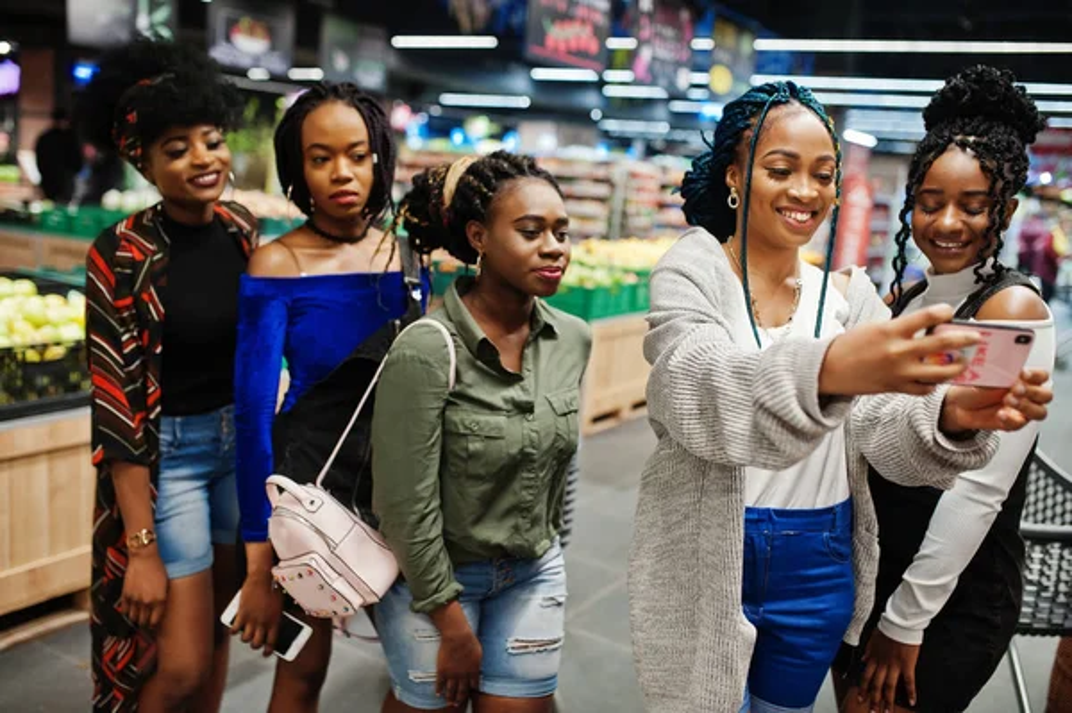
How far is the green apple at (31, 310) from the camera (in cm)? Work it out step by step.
Edges: (29, 296), (36, 326)
Physical span ≈ 12.2 cm
Span in pixels = √((36 - 29)² + (326 - 296)²) = 31 px
Focal length ≈ 860 px
Distance = focal length · physical span / span in pixels = 860 · 12.2 / 31 = 338.5 cm
